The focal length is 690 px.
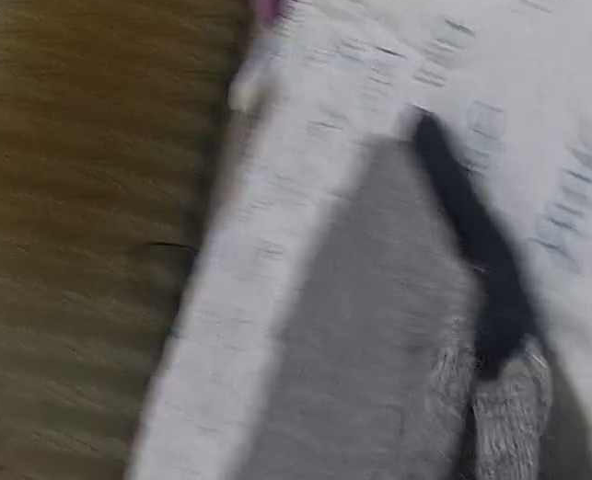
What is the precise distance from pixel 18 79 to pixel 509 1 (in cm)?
119.2

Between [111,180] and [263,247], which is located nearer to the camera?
[263,247]

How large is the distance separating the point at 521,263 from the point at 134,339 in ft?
3.403

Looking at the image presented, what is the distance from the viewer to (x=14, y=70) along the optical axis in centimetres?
122.4

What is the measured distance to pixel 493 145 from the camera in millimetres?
202

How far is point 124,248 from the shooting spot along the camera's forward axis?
118.0cm

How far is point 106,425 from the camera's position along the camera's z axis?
1.074 metres

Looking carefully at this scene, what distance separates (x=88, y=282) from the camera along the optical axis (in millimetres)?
1142

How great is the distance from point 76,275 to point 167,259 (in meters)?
0.162

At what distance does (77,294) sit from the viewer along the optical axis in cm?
113.0

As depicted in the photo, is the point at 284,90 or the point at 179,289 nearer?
the point at 284,90

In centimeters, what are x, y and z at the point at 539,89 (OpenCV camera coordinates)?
(6.9, -4.6, 18.8)

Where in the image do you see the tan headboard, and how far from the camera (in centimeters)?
(62, 146), 120.5 centimeters

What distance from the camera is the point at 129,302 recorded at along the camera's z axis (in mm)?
1151

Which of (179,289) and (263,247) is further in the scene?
(179,289)

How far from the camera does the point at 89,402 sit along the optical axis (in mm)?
1078

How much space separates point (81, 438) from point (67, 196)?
0.424 metres

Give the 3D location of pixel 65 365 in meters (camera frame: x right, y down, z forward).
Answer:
(-0.387, 0.197, 1.086)
